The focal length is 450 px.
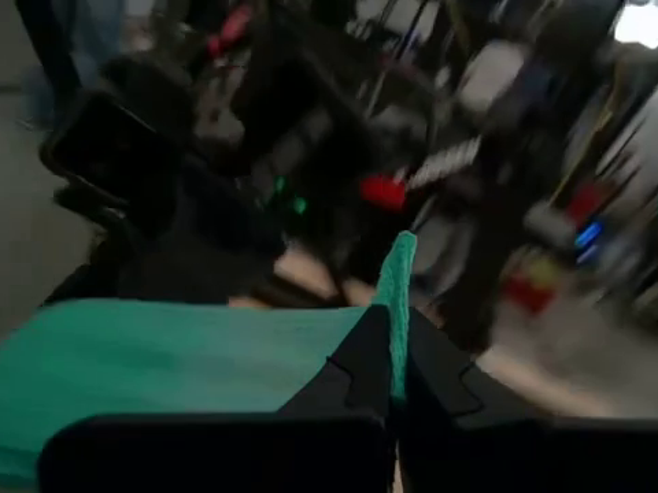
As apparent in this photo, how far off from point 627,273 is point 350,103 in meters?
4.61

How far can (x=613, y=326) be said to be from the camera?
12.045ft

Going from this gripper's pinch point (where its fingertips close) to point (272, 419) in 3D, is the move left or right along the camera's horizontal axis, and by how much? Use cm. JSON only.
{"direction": "left", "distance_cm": 1.8}

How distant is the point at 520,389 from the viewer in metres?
0.77

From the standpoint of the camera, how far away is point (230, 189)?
19.3cm

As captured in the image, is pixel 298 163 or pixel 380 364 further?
pixel 298 163

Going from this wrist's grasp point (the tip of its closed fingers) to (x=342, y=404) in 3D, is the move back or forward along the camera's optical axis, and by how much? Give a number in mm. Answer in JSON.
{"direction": "back", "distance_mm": 48}

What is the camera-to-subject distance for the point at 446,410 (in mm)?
60

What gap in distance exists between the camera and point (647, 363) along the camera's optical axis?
3.33 meters

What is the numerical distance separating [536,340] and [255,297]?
2.80m

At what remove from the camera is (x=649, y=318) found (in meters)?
3.99

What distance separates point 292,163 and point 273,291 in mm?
514

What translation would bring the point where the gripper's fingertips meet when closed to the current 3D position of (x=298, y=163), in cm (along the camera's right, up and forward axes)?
(-2.7, 5.6, 9.1)

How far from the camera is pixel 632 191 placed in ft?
12.15

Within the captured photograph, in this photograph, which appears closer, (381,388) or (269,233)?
(381,388)

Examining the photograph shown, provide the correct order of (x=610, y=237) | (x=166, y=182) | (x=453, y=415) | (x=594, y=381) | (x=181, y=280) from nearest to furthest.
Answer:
1. (x=453, y=415)
2. (x=181, y=280)
3. (x=166, y=182)
4. (x=594, y=381)
5. (x=610, y=237)

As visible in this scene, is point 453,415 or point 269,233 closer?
point 453,415

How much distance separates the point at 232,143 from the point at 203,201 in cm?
3.1

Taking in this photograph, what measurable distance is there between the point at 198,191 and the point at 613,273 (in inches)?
181.62

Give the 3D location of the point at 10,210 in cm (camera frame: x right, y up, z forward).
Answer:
(-127.1, 14.5, 179.2)

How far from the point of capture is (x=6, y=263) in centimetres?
156.0

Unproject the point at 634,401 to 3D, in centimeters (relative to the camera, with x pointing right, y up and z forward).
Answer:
(196.7, -100.4, 278.1)

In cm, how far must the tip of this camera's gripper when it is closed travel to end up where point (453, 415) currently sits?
5.1

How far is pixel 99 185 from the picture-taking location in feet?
0.68

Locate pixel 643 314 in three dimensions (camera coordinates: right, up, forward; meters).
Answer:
(2.918, -0.630, 4.007)

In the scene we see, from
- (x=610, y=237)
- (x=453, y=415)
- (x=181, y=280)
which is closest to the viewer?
(x=453, y=415)

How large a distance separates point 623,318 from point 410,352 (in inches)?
185.61
